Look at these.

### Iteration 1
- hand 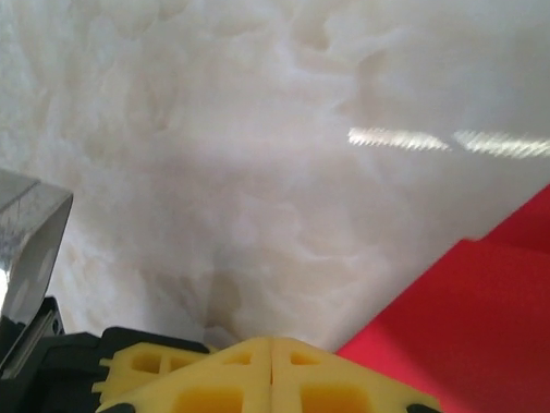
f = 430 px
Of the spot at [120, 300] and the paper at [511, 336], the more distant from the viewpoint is the spot at [120, 300].
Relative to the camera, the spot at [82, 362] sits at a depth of 13.6 centimetres.
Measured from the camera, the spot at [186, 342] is 15.8 centimetres away.
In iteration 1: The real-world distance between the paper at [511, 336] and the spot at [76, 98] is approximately 22.7 centimetres.

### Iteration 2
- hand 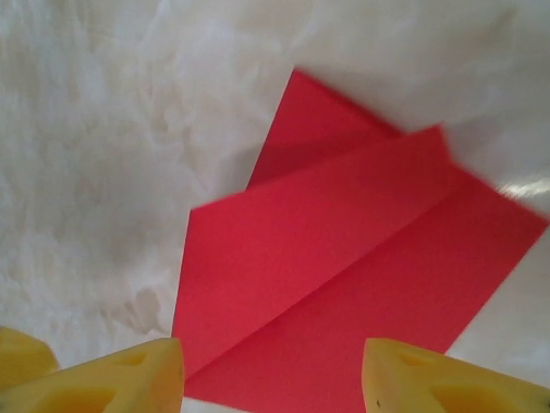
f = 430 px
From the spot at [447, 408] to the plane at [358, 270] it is 7.6 centimetres.
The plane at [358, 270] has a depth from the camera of 14.7 centimetres.
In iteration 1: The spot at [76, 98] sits 23.0 centimetres from the camera.
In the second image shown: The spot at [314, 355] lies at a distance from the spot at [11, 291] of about 35.0 centimetres.
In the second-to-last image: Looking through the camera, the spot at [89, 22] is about 20.7 centimetres away.
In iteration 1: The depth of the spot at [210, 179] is 16.2 centimetres.
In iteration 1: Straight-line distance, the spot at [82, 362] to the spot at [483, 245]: 12.3 centimetres.
